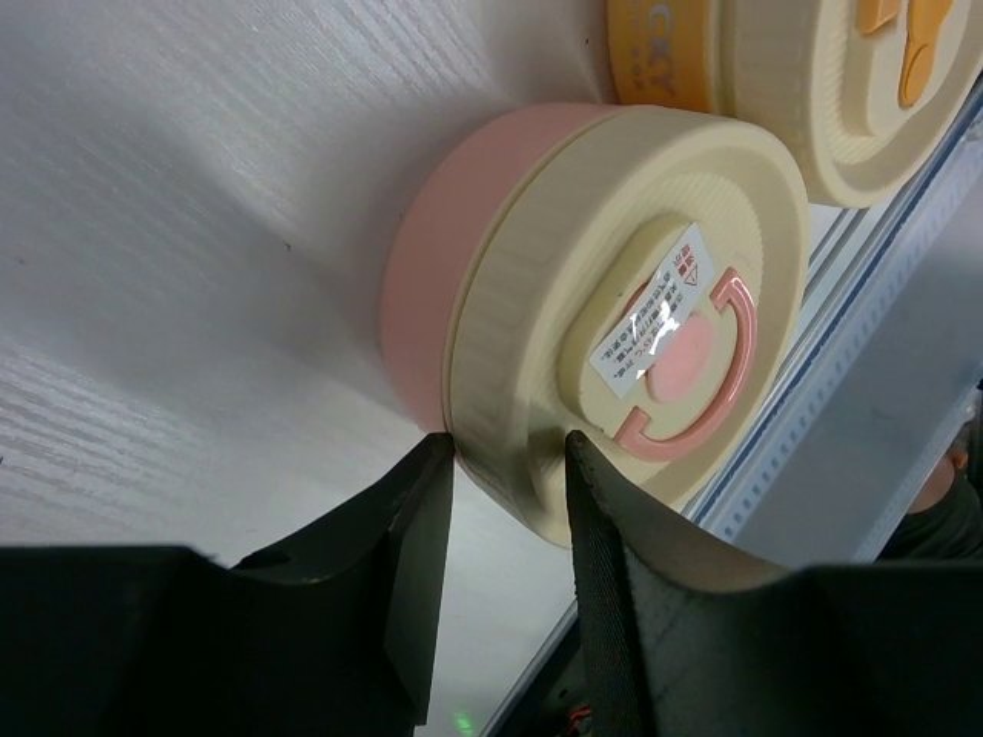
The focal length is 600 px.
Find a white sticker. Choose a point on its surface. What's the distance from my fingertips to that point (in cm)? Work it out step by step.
Where the fingertips would meet: pixel (503, 446), depth ≈ 14.9 cm
White sticker: pixel (625, 353), depth ≈ 13.7 cm
Forward = object depth - fingertip depth = 13.7 - 14.9 = -1.2 cm
Right of the fingertips ≈ 2.8 cm
Down from the fingertips ≈ -2.3 cm
Straight-line distance = √(forward² + right² + down²) = √((-1.2)² + 2.8² + (-2.3)²) = 3.8 cm
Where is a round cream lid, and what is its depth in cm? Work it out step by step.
Position in the image: (630, 310)
Edges: (524, 523), (725, 120)
Size in the image = √((725 - 524)² + (523 - 120)²) = 450 px
Actual size ≈ 10.2 cm
Distance = focal length · actual size / size in the image = 600 · 10.2 / 450 = 13.6 cm
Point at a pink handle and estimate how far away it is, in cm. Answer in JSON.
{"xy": [731, 292], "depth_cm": 15.7}
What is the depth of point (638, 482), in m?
0.172
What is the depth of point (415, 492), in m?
0.102
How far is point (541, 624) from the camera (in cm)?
29.8
